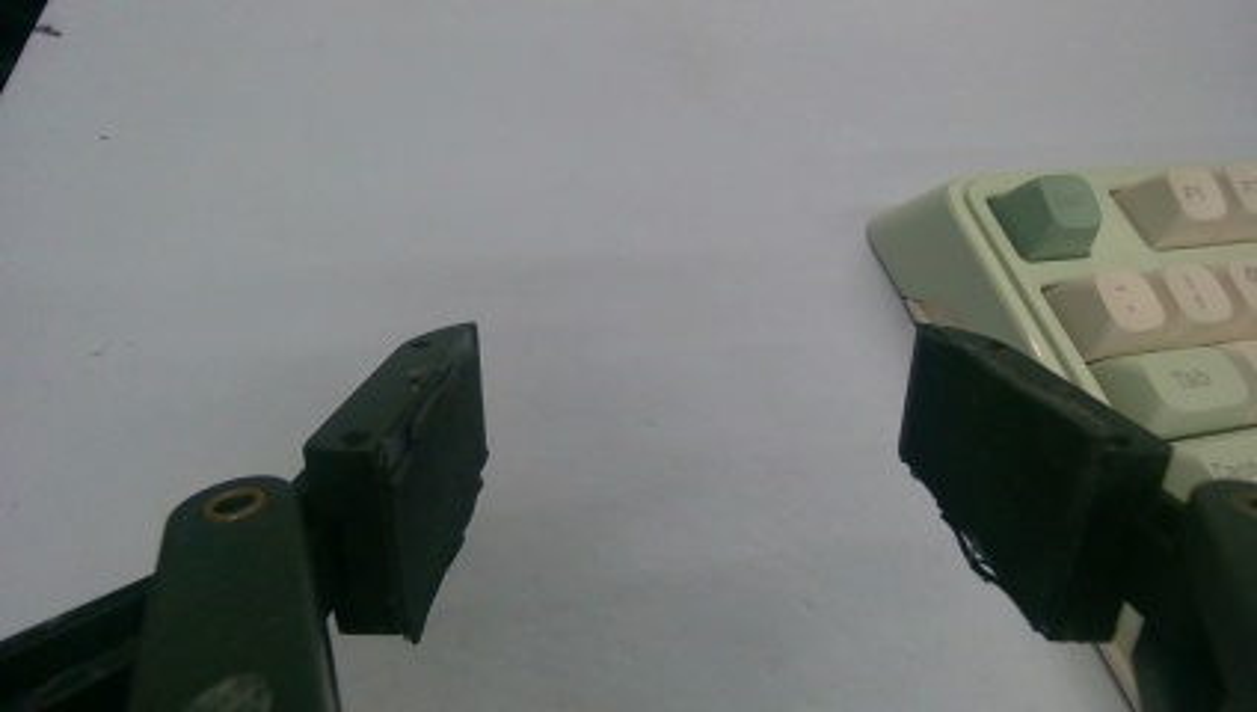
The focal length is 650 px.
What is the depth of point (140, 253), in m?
0.152
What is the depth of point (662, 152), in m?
0.197
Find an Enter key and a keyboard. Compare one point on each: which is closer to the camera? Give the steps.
Enter key: pixel (1175, 390), depth: about 12.6 cm
Keyboard: pixel (1089, 265), depth: about 14.9 cm
Depths: 12.6 < 14.9
Closer to the camera: Enter key
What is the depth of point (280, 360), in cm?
14.1
